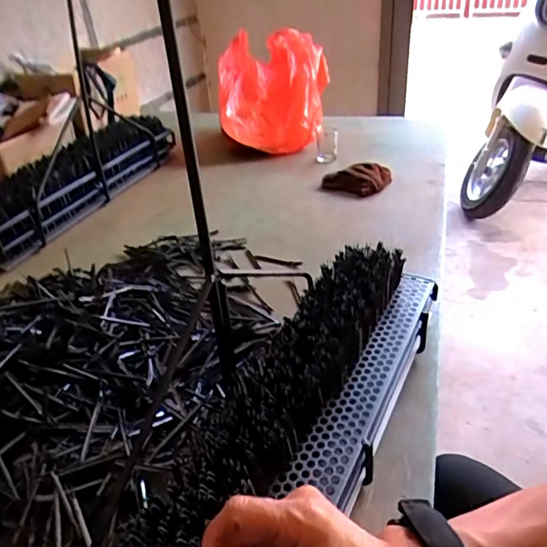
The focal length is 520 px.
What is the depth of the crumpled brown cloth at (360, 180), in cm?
111.7
